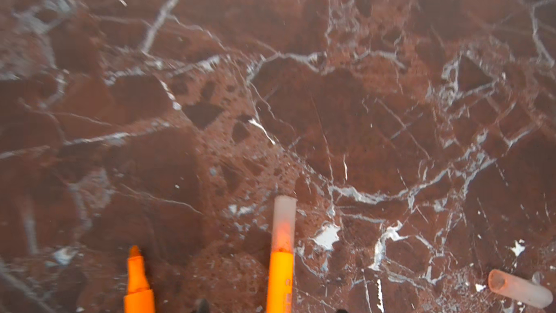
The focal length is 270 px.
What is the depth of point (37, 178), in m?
0.184
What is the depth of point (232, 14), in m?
0.255
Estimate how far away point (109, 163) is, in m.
0.194
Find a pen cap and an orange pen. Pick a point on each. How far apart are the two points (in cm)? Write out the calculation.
Pen cap: pixel (283, 233), depth ≈ 18.4 cm
Orange pen: pixel (139, 299), depth ≈ 15.9 cm
Difference in the image plane ≈ 9.0 cm
Depth difference = 18.4 - 15.9 = 2.5 cm
Straight-line distance = √(difference in the image plane² + depth difference²) = √(9.0² + 2.5²) = 9.3 cm
